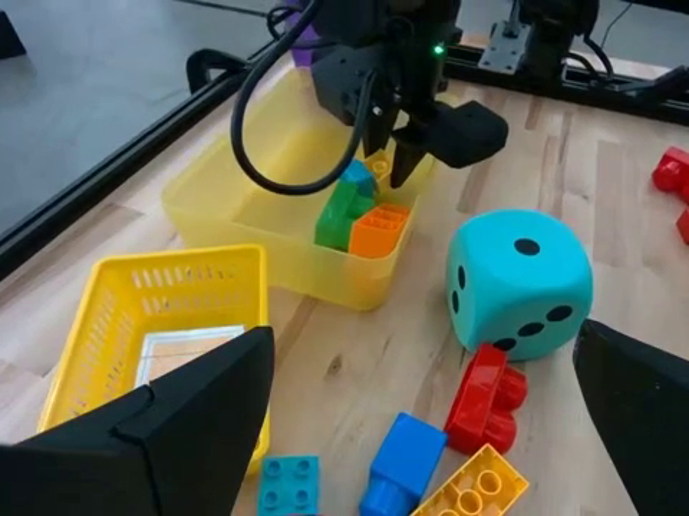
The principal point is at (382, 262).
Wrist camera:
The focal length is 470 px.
Where in 3D space is the teal die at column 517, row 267, relative to the camera? Use the camera axes x forward, y right, z up and give the answer in inches.
(11.5, 3.3, -0.1)

